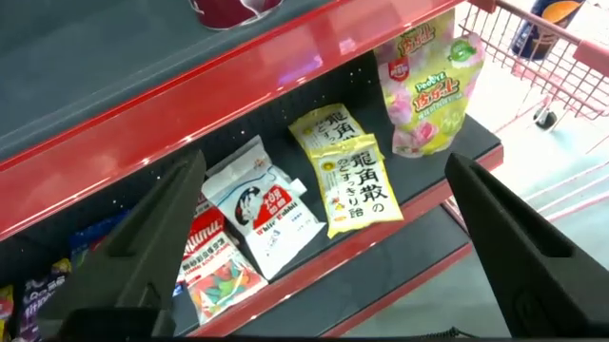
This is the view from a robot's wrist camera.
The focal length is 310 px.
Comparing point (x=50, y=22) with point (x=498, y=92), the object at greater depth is point (x=498, y=92).
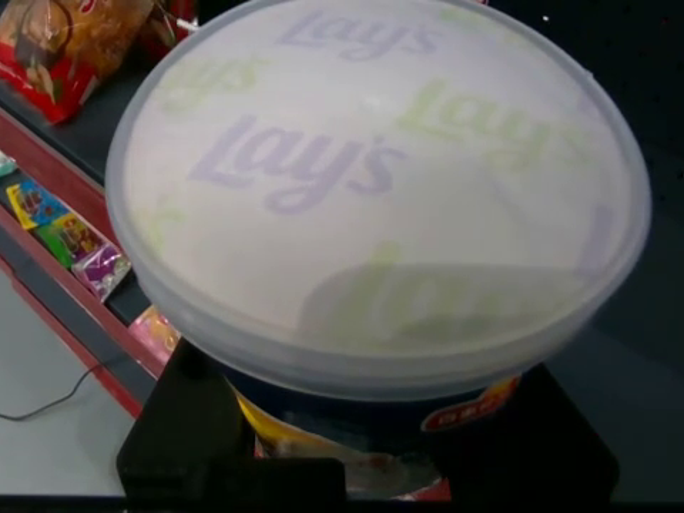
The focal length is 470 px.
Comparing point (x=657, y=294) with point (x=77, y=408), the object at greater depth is point (x=77, y=408).
